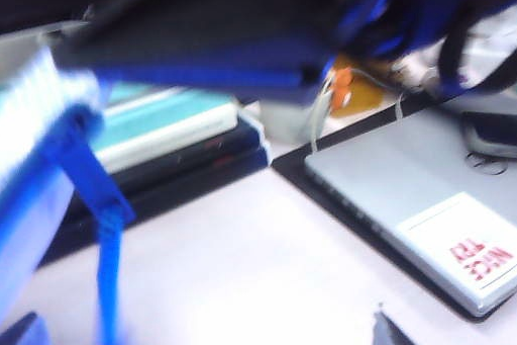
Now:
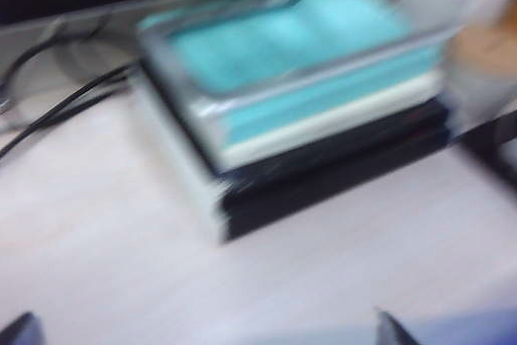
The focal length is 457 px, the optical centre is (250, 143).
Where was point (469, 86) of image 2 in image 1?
[272, 113]
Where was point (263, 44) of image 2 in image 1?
hidden
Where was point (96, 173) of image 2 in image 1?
out of view
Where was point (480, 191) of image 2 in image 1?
[281, 207]
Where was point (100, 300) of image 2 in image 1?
out of view
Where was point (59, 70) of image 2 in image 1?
out of view
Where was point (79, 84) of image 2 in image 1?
out of view
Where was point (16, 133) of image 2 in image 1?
out of view
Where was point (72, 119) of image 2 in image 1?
out of view
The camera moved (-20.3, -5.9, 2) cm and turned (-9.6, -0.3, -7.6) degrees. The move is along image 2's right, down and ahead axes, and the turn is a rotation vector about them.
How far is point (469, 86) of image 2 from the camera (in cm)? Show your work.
In image 1: (272, 113)
Lens distortion: small
Corrected for the turn = (272, 113) rotated by (9.6, 0.3, 7.6) degrees = (284, 38)
Parallax in x = 284 − 469 = -185 px
Pixels from centre = 284 − 250 = 34 px
Depth = (focal length × move right − pixels from centre × move ahead) ÷ parallax = (457 × (-20.3) − 34 × 2) ÷ (-185) = (-9277.1 − 68) ÷ (-185) = -9345.1 ÷ (-185) = 50.5 cm
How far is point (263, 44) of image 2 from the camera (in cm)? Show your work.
In image 1: hidden, so can't triangulate
Depth by eye ≈ 45.1 cm
